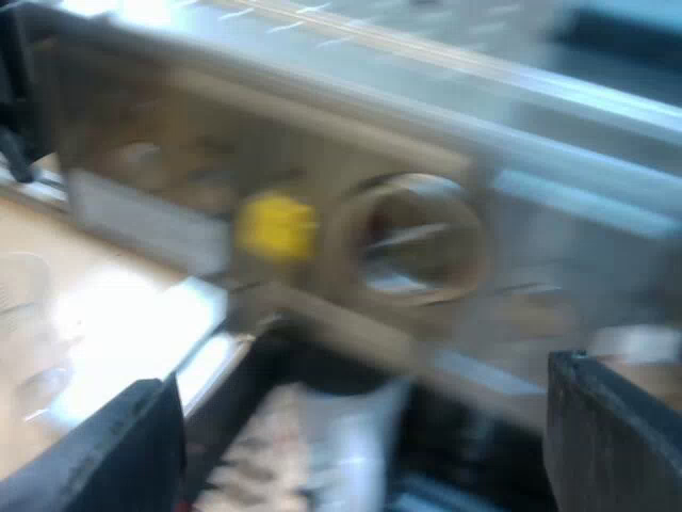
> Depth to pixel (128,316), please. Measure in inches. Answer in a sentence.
The camera sees pixel (128,316) at a depth of 21.8 inches.
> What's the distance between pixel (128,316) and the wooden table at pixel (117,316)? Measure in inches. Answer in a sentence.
The distance separating pixel (128,316) and the wooden table at pixel (117,316) is roughly 0.4 inches.
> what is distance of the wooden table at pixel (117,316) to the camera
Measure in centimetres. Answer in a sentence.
The z-distance from the camera to the wooden table at pixel (117,316) is 55.6 centimetres.
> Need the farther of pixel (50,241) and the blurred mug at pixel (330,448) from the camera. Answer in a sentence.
Given pixel (50,241) and the blurred mug at pixel (330,448), the farther one from the lens is pixel (50,241).
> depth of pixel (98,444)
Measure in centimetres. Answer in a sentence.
The estimated depth of pixel (98,444) from the camera is 7.5 centimetres.
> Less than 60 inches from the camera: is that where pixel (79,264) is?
yep
